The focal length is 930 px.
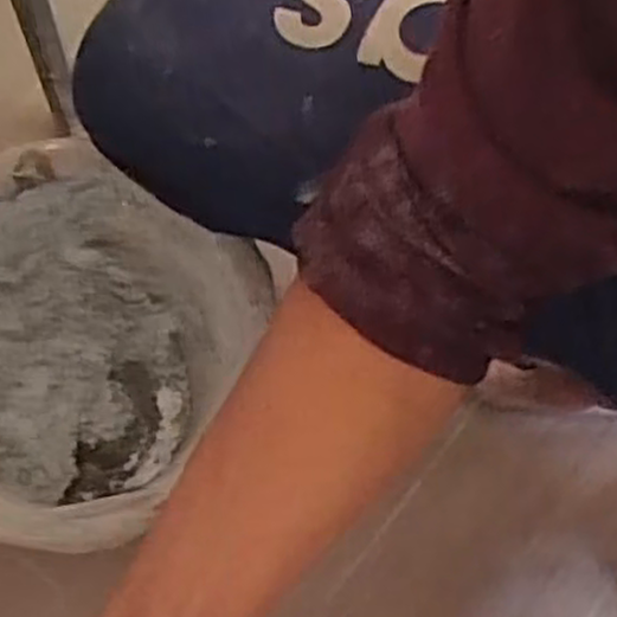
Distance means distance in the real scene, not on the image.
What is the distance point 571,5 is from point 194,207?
30.7 centimetres

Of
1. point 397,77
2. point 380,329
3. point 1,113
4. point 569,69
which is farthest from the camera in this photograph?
point 1,113

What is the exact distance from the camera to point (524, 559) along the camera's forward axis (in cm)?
66.9

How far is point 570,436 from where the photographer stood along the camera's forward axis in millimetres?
718

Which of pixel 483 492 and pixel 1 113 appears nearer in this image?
pixel 483 492

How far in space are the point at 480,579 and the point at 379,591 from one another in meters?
0.07

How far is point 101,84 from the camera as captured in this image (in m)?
0.48

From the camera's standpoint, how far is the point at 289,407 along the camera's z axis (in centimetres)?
35.3

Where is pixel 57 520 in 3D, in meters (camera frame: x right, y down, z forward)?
(-0.136, 0.115, 0.487)

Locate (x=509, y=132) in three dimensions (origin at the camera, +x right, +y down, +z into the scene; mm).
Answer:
(58, -51, 286)

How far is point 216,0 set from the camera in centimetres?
47.0

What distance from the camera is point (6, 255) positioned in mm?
611

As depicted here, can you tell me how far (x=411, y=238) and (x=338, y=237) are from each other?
0.090 ft

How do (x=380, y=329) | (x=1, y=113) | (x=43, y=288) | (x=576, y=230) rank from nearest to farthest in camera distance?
(x=576, y=230)
(x=380, y=329)
(x=43, y=288)
(x=1, y=113)

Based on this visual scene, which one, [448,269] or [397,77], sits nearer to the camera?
[448,269]

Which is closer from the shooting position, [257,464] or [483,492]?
[257,464]

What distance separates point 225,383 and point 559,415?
0.886 ft

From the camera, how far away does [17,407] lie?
0.64m

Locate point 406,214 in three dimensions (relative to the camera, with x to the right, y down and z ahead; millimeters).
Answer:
(32, -31, 322)

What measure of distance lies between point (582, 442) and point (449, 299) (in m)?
0.42

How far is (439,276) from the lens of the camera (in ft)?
1.08

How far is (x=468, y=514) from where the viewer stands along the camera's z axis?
67.2 centimetres
